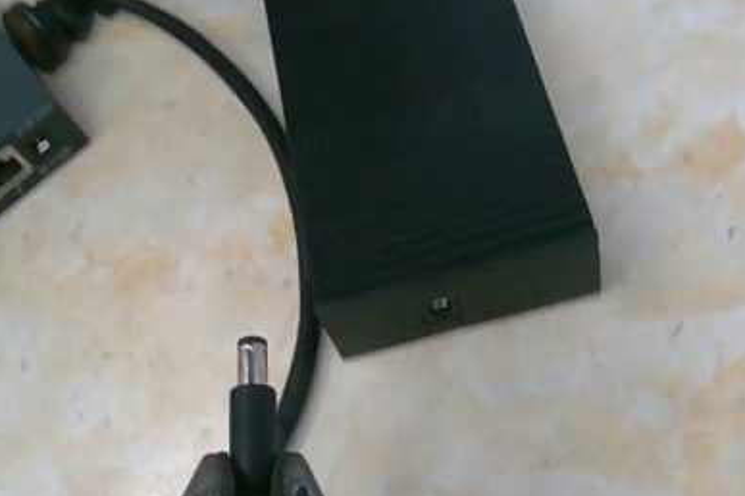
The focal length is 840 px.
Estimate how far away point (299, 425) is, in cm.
21.6
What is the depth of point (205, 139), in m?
0.264
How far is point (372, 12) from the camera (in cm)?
22.7
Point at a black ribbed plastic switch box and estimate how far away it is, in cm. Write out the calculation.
Pixel: (449, 237)
Opposite edges: (291, 138), (537, 75)
Apparent span = sqrt((537 - 291)**2 + (138 - 75)**2) = 254 px
Real span ~ 6.3 cm
Depth = focal length * real span / apparent span = 840 * 6.3 / 254 = 20.8 cm
